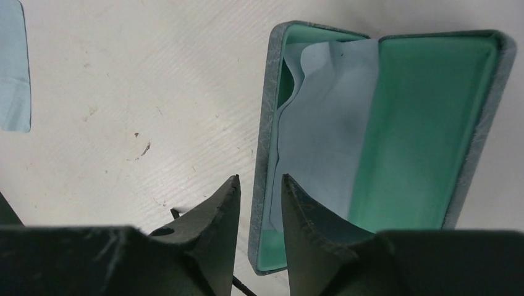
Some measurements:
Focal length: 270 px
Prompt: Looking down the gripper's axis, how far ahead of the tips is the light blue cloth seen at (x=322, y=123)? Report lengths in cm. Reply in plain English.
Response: Something like 3.7 centimetres.

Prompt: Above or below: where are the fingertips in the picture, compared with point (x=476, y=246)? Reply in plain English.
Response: In the picture, the fingertips are above point (x=476, y=246).

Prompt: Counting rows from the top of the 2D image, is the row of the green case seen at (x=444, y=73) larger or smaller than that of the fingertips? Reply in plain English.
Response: The row number is smaller for the green case seen at (x=444, y=73).

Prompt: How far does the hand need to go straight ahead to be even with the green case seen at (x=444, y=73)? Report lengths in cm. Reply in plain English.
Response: Estimated 3.2 centimetres.

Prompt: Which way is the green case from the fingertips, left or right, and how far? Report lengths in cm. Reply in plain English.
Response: Best guess: 9.5 centimetres to the right.

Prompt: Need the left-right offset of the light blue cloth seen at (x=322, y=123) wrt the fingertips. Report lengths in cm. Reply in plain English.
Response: My estimate is 4.0 centimetres to the right.

